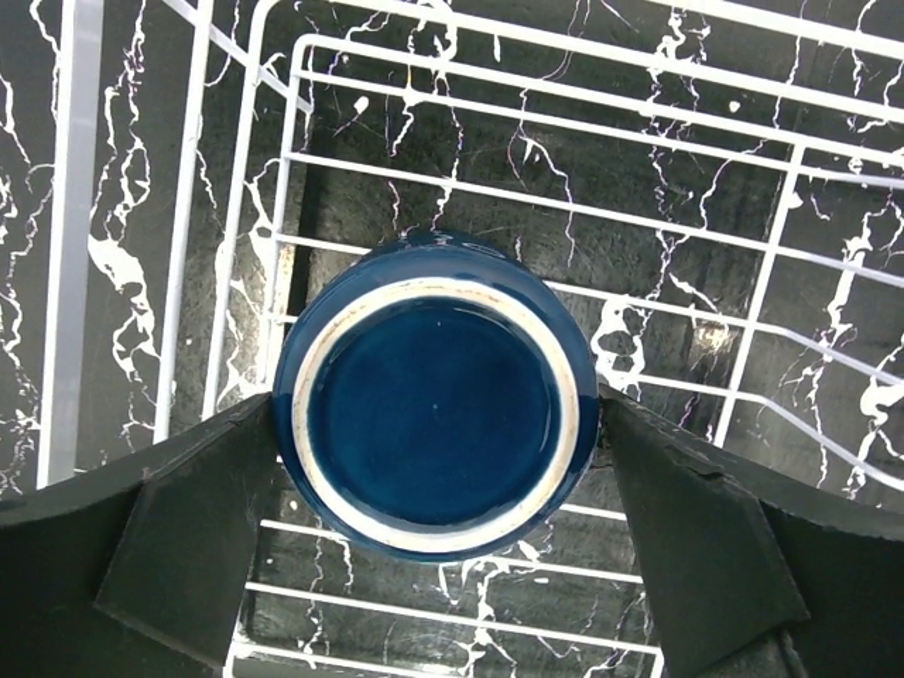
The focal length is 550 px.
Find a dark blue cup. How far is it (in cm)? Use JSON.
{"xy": [435, 414], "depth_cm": 13.3}
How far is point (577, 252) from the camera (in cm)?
23.5
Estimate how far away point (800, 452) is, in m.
0.25
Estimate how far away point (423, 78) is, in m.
0.22
